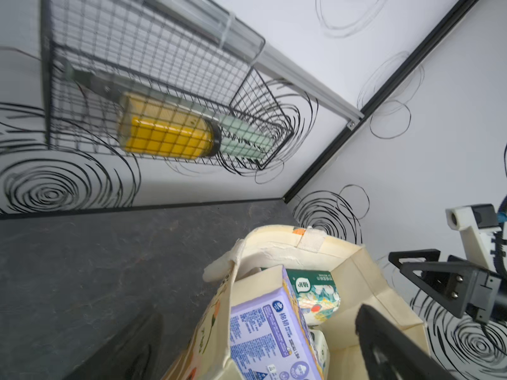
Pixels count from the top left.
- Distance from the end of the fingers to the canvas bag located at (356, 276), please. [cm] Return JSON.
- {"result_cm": 31.7}
